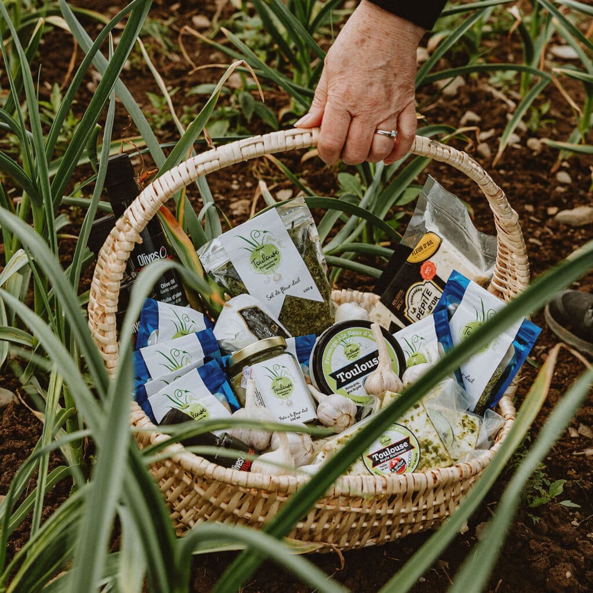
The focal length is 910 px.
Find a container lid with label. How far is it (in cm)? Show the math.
Pixel: (350, 359)
Opposite edges: (311, 375), (395, 341)
Size in the image = sqrt((395 - 311)^2 + (375 - 341)^2) = 91 px
Physical size ≈ 9.2 cm
Distance from the camera = focal length * physical size / size in the image = 910 * 9.2 / 91 = 92.0 cm
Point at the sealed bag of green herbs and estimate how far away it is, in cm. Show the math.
Pixel: (275, 266)
Opposite edges: (233, 228), (332, 317)
Size in the image = sqrt((332 - 233)^2 + (317 - 228)^2) = 133 px
Physical size ≈ 14.0 cm
Distance from the camera = focal length * physical size / size in the image = 910 * 14.0 / 133 = 95.8 cm
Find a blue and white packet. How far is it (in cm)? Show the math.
Pixel: (493, 354)
Opposite edges: (456, 271), (501, 396)
Size in the image = sqrt((501 - 456)^2 + (396 - 271)^2) = 133 px
Physical size ≈ 13.3 cm
Distance from the camera = focal length * physical size / size in the image = 910 * 13.3 / 133 = 91.0 cm
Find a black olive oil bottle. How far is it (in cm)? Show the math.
Pixel: (149, 235)
Opposite edges: (109, 157), (175, 304)
Size in the image = sqrt((175 - 109)^2 + (304 - 157)^2) = 161 px
Physical size ≈ 16.1 cm
Distance from the camera = focal length * physical size / size in the image = 910 * 16.1 / 161 = 91.0 cm
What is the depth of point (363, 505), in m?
0.795
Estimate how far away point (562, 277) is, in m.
0.586
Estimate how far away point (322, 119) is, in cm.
85.7
